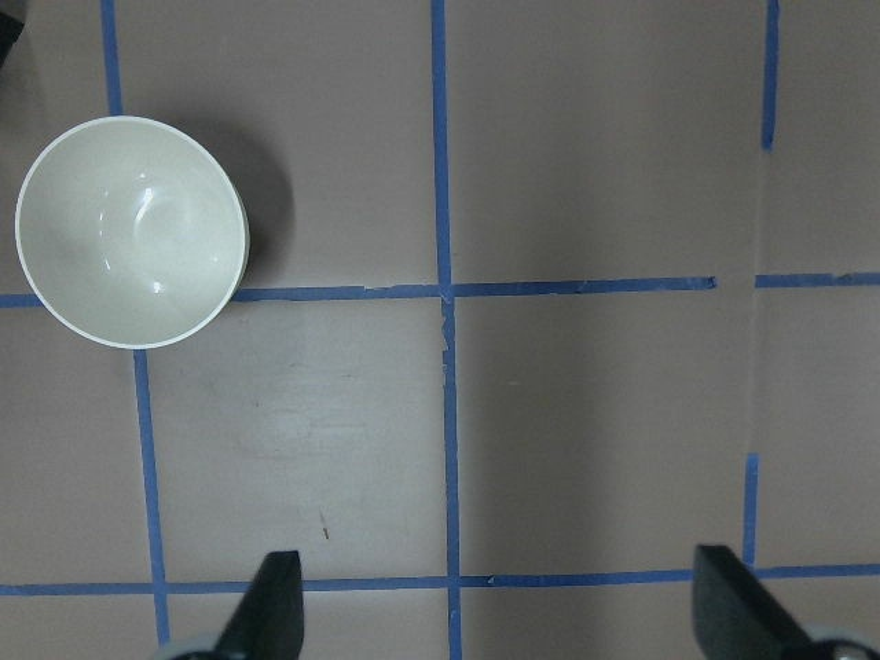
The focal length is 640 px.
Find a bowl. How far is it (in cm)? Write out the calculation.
Pixel: (132, 220)
Opposite edges: (50, 311), (208, 154)
Span in pixels = sqrt((208 - 50)^2 + (311 - 154)^2) = 223 px
Real span ≈ 15.1 cm
Depth = focal length * real span / span in pixels = 640 * 15.1 / 223 = 43.3 cm
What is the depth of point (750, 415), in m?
0.505
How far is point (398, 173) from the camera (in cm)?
48.1
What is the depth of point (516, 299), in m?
0.493
